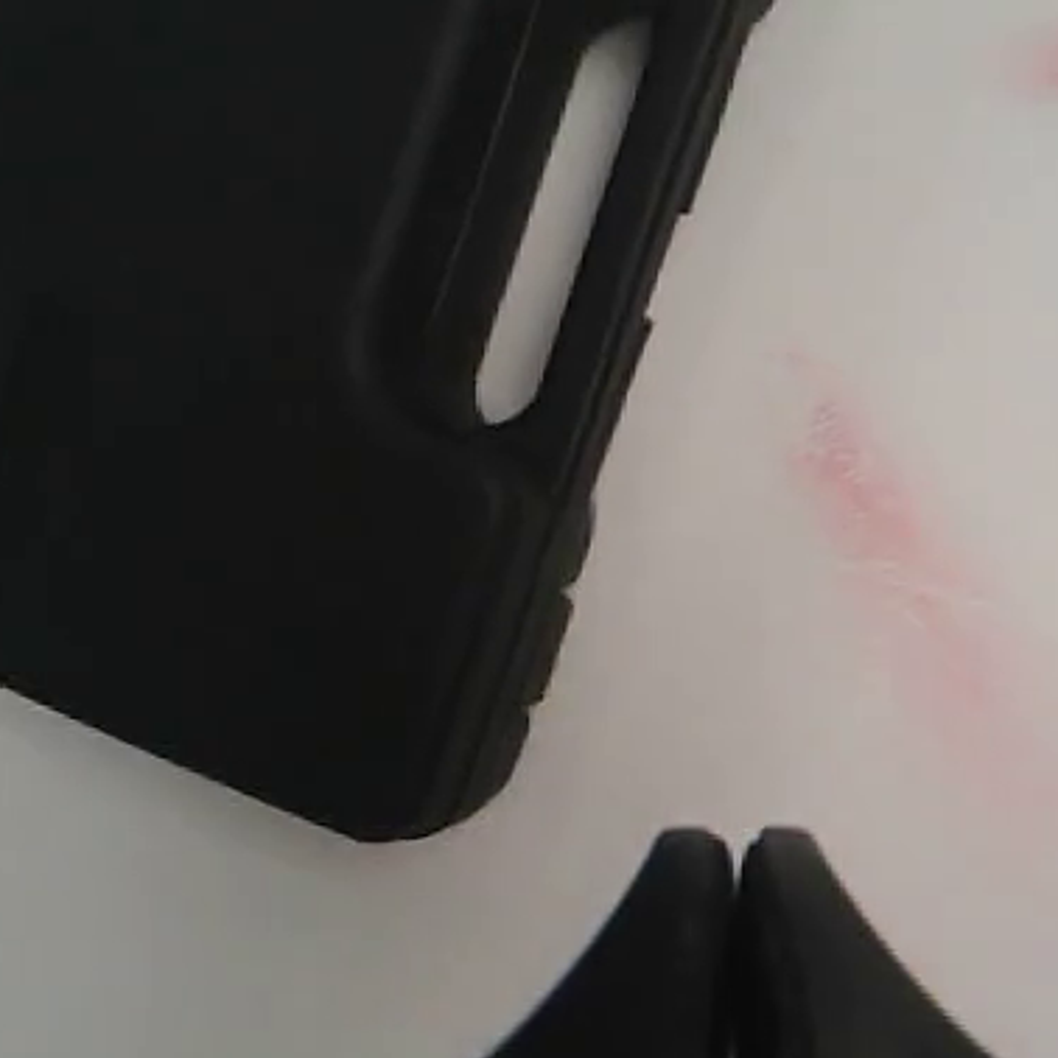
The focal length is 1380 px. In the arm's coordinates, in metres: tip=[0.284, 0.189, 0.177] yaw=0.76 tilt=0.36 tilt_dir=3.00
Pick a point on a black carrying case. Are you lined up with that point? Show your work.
Black carrying case: pixel (169, 258)
Going straight down, the gripper lands at: (902, 704)
Gap right in the image ≈ -0.144 m
Gap up in the image ≈ 0.090 m
Image right, in the arm's axes = (cos(yaw), sin(yaw)) = (cos(0.76), sin(0.76)) = (0.725, 0.689)
Image up, in the arm's axes = (-sin(yaw), cos(yaw)) = (-0.689, 0.725)
Move = gap right * image right + gap up * image up = -0.144 * (0.725, 0.689) + 0.090 * (-0.689, 0.725) = (-0.166, -0.034) m
Goal = tip + move = (0.284, 0.189) + (-0.166, -0.034) = (0.118, 0.155) m
Length of the move = sqrt((-0.166)^2 + (-0.034)^2) = 0.169 m
Lined up (within 0.02 m)? 0.169 >= 0.02, so no
